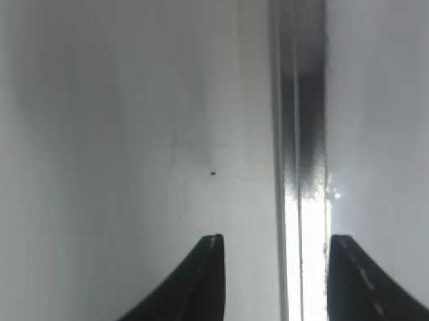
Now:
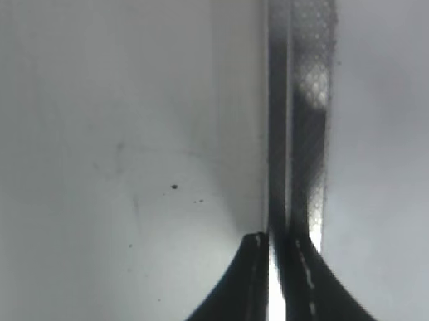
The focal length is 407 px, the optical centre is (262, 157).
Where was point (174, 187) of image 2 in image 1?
[213, 173]
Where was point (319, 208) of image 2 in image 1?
[322, 184]
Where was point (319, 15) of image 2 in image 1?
[317, 42]
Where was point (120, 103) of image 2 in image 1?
[176, 108]
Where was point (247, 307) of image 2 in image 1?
on the gripper
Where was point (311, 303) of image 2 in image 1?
on the gripper
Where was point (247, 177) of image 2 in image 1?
[268, 163]
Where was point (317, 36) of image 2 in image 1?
[317, 57]
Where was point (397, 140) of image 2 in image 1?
[380, 133]
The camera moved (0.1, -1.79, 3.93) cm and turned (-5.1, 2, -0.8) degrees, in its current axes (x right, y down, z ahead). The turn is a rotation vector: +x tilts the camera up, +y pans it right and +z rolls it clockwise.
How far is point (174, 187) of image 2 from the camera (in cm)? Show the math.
Match in image 1: (213, 173)
Lens distortion: small
With the camera's turn undone = (213, 173) rotated by (5.1, -2, 0.8) degrees = (199, 136)
Disparity in y = 136 - 187 = -51 px
Pixels from centre = 136 - 157 = -21 px
Depth = (focal length * move down - pixels from centre * move ahead) / disparity = (407 * (-1.79) - (-21) * 3.93) / (-51) = (-728.53 - (-82.53)) / (-51) = -646 / (-51) = 12.7 cm
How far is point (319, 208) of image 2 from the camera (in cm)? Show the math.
Match in image 1: (322, 184)
Lens distortion: small
With the camera's turn undone = (322, 184) rotated by (5.1, -2, 0.8) degrees = (307, 148)
Disparity in y = 148 - 208 = -60 px
Pixels from centre = 148 - 157 = -9 px
Depth = (focal length * move down - pixels from centre * move ahead) / disparity = (407 * (-1.79) - (-9) * 3.93) / (-60) = (-728.53 - (-35.37)) / (-60) = -693.16 / (-60) = 11.6 cm
